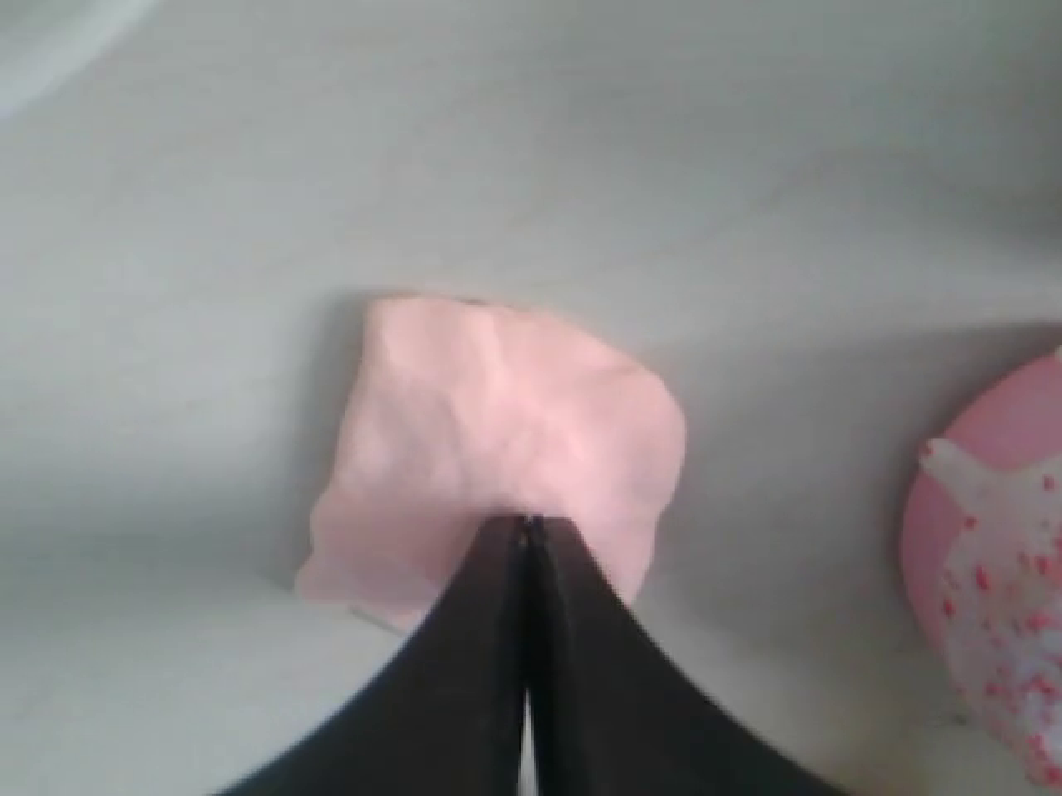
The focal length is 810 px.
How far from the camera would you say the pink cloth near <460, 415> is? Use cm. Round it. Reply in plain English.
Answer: Estimated at 12 cm.
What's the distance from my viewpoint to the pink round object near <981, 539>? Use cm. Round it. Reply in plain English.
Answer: Somewhere near 11 cm.
